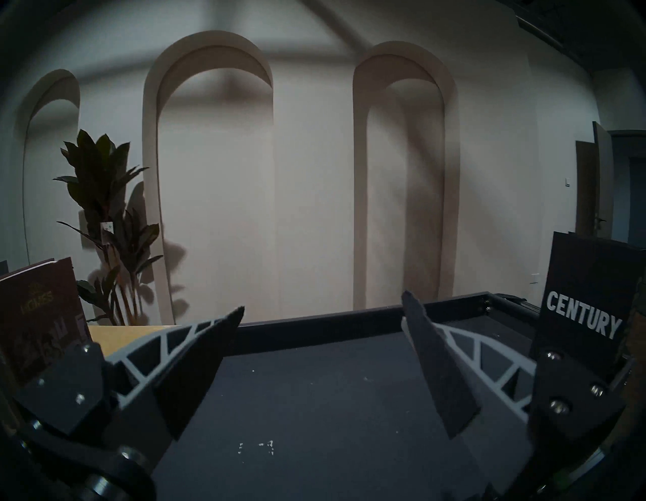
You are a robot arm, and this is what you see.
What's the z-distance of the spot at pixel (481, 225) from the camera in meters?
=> 1.74 m
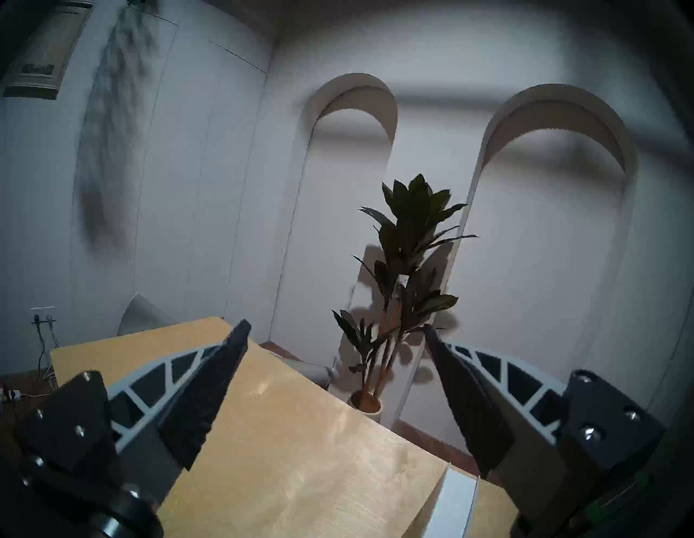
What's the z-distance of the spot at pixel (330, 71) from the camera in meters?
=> 1.70 m
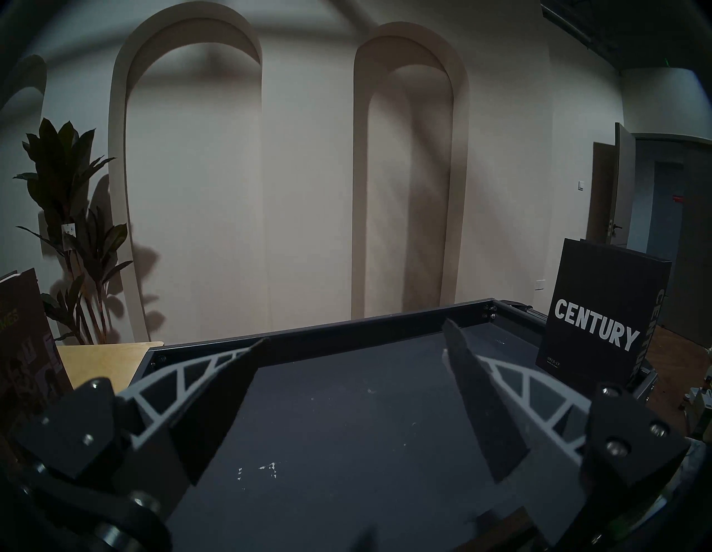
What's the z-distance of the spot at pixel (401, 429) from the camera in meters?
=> 0.31 m
